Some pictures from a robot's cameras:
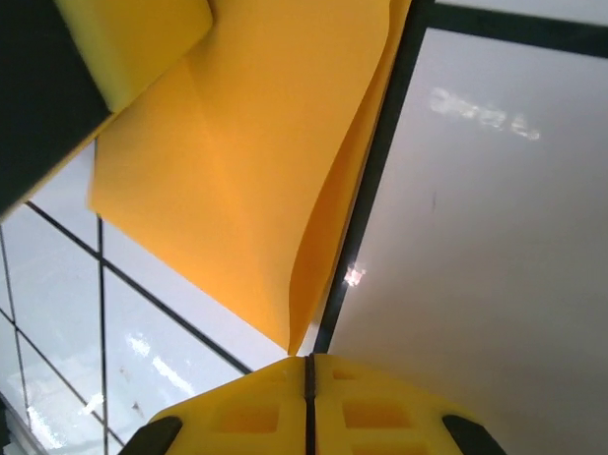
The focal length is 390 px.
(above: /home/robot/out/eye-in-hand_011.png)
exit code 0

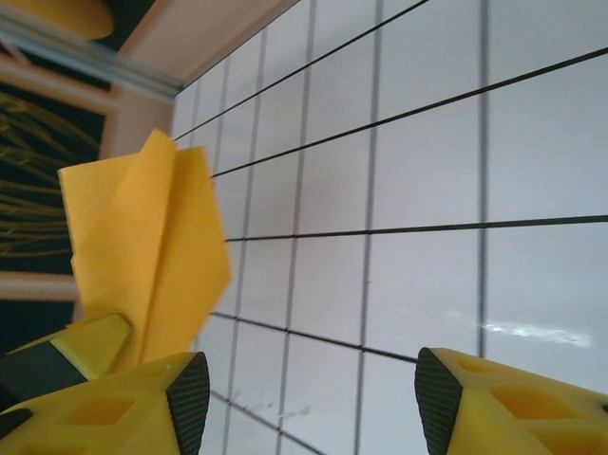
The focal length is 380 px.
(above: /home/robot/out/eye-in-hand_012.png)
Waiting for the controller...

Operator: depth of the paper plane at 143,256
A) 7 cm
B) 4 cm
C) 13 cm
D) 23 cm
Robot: D) 23 cm
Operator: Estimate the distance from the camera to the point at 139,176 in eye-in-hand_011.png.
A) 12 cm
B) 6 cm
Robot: A) 12 cm
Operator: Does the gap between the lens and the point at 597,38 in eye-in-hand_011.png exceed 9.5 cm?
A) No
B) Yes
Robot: A) No
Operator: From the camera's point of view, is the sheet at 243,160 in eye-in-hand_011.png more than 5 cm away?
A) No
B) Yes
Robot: B) Yes
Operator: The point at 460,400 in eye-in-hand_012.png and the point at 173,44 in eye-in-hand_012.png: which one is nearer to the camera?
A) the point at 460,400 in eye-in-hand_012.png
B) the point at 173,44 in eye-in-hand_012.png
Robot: A) the point at 460,400 in eye-in-hand_012.png
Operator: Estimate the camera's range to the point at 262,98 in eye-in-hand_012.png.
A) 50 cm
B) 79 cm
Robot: A) 50 cm
